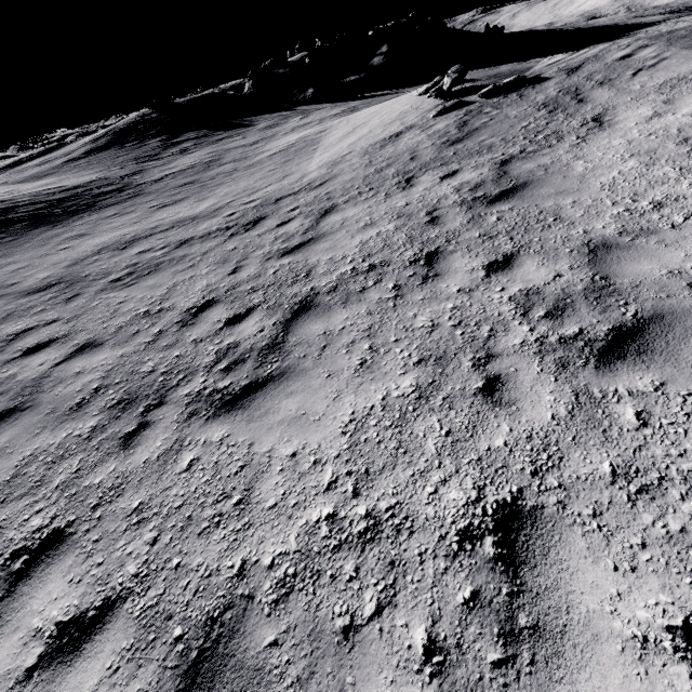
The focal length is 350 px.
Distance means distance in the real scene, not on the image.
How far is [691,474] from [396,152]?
1010 centimetres

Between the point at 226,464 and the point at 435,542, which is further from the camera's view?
the point at 226,464

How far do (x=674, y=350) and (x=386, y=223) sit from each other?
5.03 meters

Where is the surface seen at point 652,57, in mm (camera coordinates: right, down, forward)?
(7530, -7079, 8500)

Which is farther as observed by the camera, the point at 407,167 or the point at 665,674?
the point at 407,167

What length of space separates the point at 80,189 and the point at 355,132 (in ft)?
46.2

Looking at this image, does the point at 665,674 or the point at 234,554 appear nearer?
the point at 665,674

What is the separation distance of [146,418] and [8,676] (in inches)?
93.4

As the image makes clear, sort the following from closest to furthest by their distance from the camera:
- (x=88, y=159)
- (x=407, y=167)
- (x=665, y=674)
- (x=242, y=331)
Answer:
(x=665, y=674) < (x=242, y=331) < (x=407, y=167) < (x=88, y=159)

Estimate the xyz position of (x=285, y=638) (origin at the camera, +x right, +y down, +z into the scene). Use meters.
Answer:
(-0.39, 1.91, 2.26)

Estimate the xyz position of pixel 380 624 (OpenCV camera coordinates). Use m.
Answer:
(0.22, 1.76, 2.19)

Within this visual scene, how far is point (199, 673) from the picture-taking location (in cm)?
223

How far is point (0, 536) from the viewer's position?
137 inches

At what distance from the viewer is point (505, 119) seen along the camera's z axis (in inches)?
368

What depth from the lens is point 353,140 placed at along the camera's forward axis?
13.2 metres

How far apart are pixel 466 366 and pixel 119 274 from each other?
8757 millimetres

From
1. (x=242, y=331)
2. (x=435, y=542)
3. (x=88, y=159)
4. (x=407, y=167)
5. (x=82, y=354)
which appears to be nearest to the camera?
(x=435, y=542)

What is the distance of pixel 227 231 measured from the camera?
9344mm

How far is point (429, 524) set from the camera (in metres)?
2.56

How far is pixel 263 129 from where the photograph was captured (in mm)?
23797

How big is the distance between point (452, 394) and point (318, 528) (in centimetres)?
174

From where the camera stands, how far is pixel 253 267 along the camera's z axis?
720 centimetres

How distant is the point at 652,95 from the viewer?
738 centimetres
